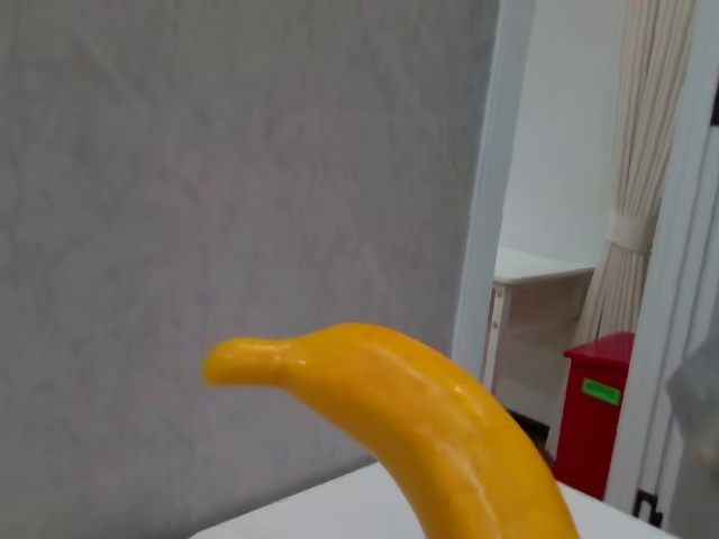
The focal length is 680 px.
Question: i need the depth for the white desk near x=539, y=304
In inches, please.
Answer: 80.2

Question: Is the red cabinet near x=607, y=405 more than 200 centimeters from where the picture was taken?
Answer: no

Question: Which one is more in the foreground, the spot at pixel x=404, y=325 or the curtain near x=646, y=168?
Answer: spot at pixel x=404, y=325

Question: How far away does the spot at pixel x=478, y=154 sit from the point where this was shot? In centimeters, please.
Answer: 80.2

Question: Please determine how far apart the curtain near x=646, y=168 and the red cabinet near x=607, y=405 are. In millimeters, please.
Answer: 706

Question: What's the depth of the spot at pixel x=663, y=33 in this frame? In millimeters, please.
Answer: 1856

